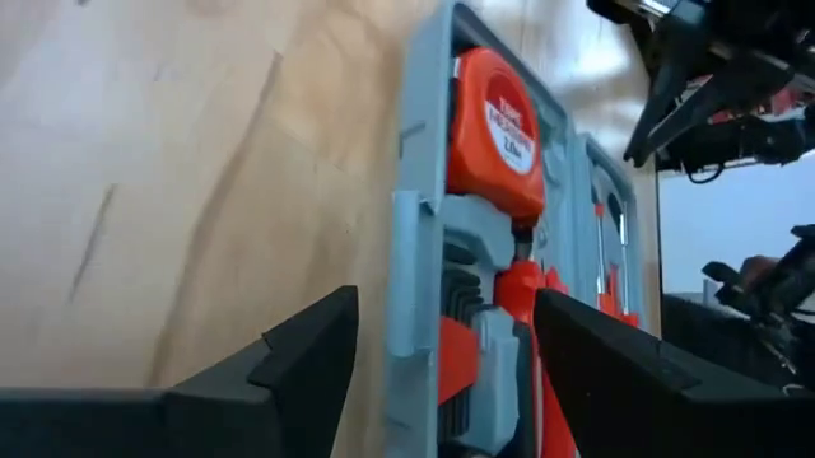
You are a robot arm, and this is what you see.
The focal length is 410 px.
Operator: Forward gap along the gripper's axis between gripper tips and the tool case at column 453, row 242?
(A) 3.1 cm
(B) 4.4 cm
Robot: A
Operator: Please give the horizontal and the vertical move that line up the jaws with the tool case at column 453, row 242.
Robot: right: 0.4 cm / up: 0.6 cm
